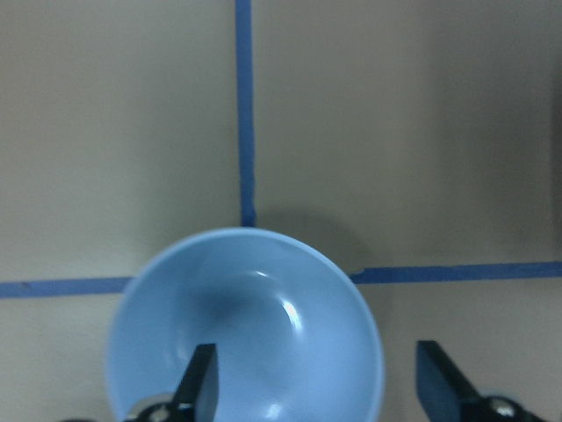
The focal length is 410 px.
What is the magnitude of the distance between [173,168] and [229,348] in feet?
0.372

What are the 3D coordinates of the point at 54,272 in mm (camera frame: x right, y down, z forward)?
(-139, 37, 247)

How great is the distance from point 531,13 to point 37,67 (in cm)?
30.6

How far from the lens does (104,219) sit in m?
0.248

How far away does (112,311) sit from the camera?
24.9 cm

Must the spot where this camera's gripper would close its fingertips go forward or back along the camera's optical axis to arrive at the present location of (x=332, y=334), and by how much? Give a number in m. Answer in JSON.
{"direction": "forward", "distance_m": 0.070}

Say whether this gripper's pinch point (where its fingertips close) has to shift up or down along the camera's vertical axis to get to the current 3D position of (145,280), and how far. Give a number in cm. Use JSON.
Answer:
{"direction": "up", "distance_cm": 2.3}

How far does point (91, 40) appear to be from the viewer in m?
0.246

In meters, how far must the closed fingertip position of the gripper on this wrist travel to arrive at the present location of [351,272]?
0.099

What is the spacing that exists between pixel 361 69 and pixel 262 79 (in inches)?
2.41

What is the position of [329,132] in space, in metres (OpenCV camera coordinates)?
(0.029, -0.049, 0.251)

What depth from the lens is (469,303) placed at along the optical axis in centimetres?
25.5

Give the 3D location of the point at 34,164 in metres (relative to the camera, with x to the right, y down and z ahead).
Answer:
(-0.151, -0.029, 0.246)

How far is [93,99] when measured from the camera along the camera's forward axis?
0.808 feet

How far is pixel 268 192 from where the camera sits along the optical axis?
0.820 feet

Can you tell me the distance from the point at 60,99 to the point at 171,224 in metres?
0.101

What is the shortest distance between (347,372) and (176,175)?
0.494 ft

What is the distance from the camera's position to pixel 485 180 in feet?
0.833

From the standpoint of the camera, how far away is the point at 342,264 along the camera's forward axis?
0.827 ft

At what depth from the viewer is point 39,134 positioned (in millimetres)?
246

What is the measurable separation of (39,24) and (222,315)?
0.678 feet

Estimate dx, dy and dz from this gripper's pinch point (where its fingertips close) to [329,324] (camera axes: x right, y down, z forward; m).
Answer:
(0.014, 0.006, 0.071)
